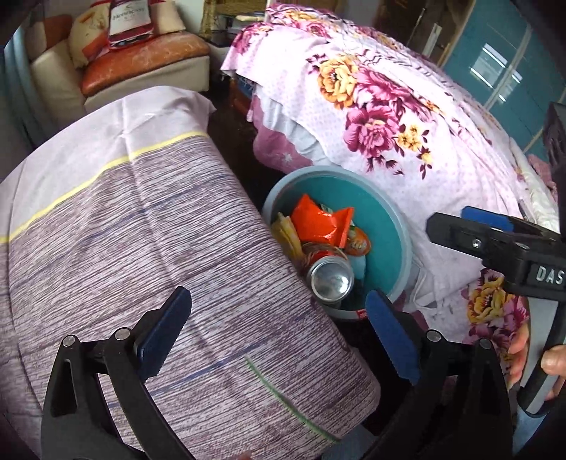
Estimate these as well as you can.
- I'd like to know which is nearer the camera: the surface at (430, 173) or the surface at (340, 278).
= surface at (340, 278)
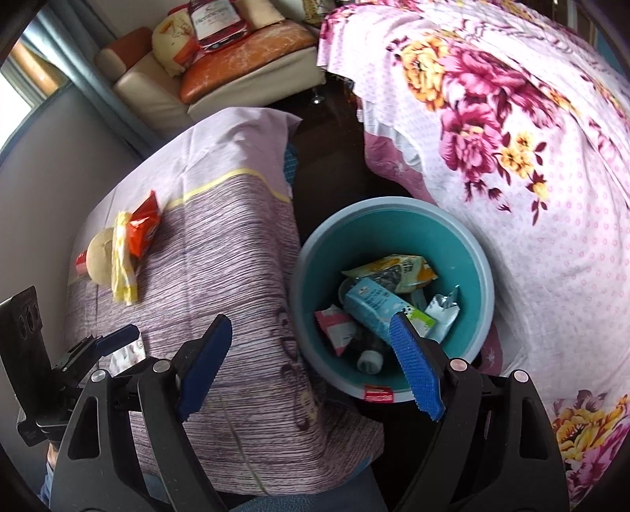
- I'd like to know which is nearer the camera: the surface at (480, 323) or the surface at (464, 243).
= surface at (480, 323)
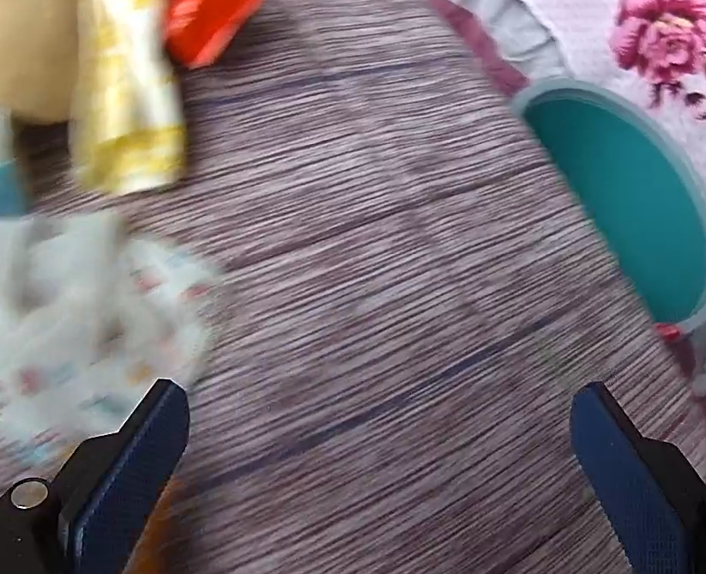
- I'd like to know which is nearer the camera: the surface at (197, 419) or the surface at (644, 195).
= surface at (197, 419)
